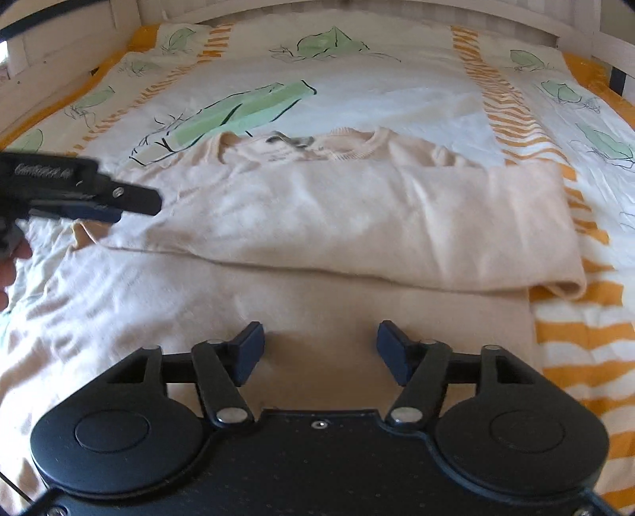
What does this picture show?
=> A partly folded beige garment lies on a bed with patterned bedding, with a black gripper in the foreground and another black tool reaching in from the left.
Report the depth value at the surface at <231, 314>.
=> Estimated at 15.6 cm.
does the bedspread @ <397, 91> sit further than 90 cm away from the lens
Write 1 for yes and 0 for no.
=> 0
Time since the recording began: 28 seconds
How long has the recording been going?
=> 28 seconds
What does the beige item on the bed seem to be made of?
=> Soft fabric
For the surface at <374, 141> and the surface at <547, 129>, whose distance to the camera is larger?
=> The surface at <547, 129>.
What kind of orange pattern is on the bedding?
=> Stripes
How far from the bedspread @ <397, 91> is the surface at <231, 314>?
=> They're about 39.9 cm apart.
